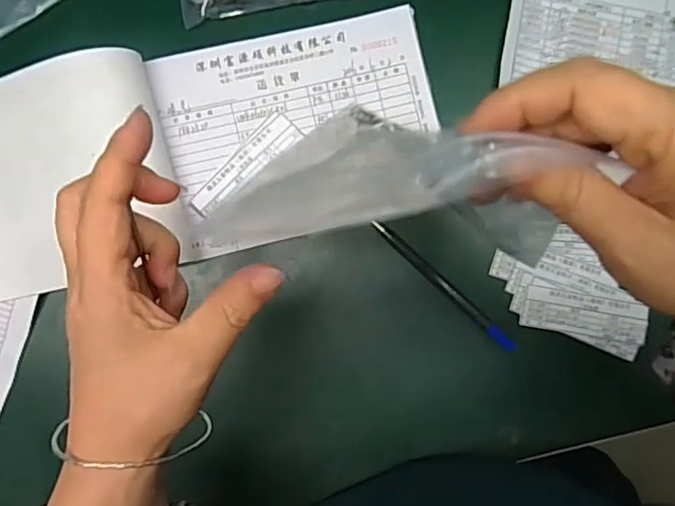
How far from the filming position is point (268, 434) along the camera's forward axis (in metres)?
0.437

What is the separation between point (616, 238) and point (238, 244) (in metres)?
0.297

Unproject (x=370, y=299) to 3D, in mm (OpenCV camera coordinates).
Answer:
(28, 38, 455)

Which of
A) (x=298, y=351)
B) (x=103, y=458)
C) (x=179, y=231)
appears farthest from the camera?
(x=298, y=351)

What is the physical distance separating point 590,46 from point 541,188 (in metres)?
0.304

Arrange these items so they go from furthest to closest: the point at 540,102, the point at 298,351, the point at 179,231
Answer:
the point at 298,351 > the point at 179,231 > the point at 540,102

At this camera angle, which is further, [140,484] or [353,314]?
[353,314]

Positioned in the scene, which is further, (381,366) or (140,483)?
(381,366)

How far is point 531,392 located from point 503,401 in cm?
2.2

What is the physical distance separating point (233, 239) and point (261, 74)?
0.121m

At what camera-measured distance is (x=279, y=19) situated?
41.9cm

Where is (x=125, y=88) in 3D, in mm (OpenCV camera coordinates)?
(-140, -110, 398)

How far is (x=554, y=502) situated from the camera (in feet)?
0.952

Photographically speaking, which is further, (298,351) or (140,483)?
(298,351)

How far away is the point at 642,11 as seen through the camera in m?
0.413

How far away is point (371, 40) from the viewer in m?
0.414

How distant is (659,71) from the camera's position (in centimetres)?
41.2

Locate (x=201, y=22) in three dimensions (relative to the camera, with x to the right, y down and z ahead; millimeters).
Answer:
(-95, -164, 417)

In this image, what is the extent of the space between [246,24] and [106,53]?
0.096m

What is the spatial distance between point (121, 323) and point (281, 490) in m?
0.257

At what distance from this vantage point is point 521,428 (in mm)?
411

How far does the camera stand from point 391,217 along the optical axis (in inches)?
16.68

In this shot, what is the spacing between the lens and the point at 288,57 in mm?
416
